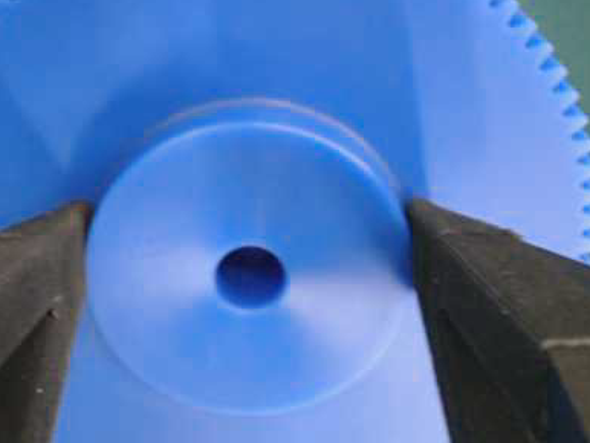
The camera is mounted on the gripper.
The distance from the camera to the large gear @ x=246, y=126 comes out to 15.1 cm.
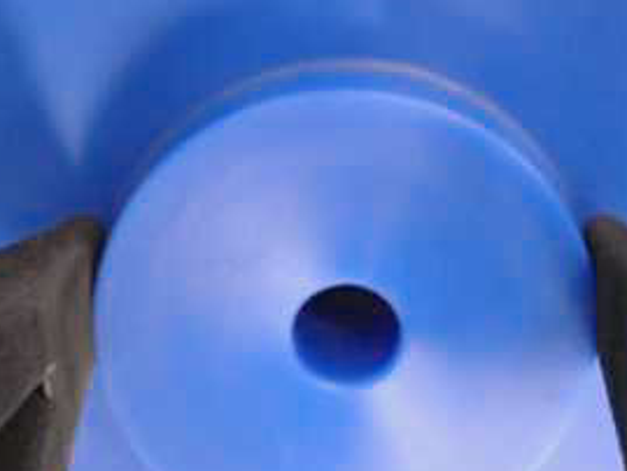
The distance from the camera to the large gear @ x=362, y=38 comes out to 15.5 cm.
